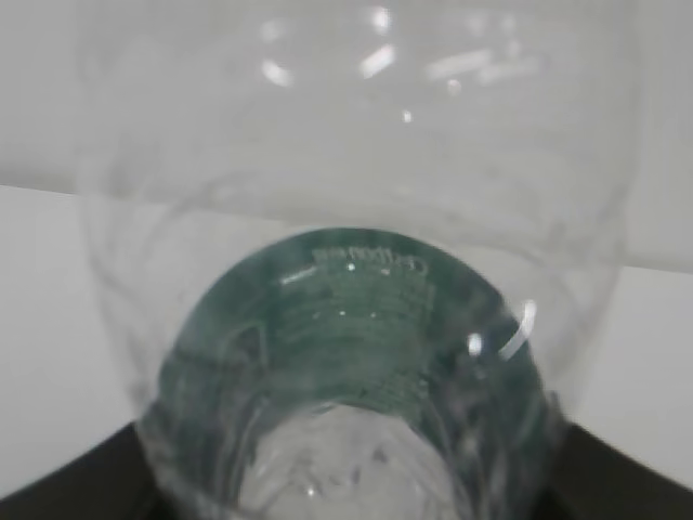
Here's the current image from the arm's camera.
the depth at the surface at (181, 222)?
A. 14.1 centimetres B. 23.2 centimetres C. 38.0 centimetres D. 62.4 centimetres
C

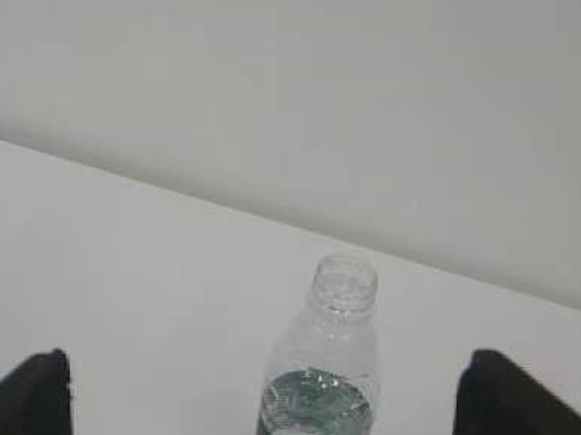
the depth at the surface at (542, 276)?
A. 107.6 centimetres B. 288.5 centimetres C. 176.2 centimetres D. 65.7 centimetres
D

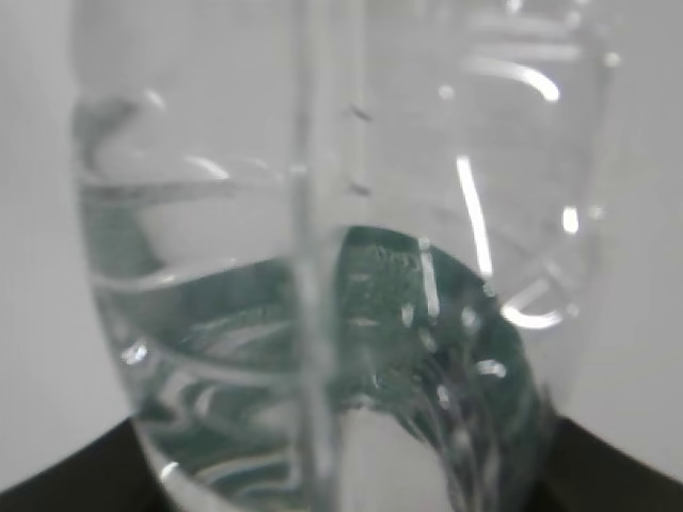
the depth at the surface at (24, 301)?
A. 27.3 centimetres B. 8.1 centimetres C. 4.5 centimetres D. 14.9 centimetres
A

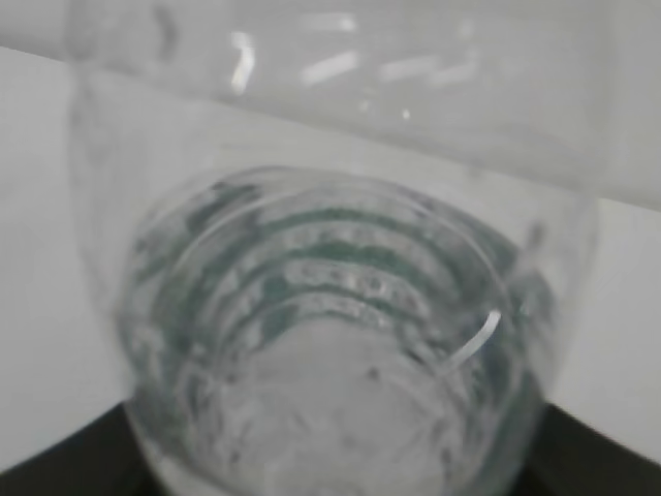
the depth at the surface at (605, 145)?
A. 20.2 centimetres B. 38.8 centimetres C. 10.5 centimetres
B

